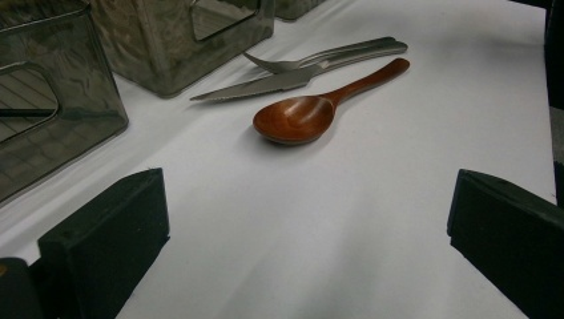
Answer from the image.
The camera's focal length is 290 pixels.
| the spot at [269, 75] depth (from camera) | 9.9 in |
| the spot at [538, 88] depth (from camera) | 10.8 in |
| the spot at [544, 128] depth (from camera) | 9.2 in |
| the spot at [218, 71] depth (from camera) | 9.8 in |
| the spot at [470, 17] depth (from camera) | 15.1 in |
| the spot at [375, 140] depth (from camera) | 8.2 in |
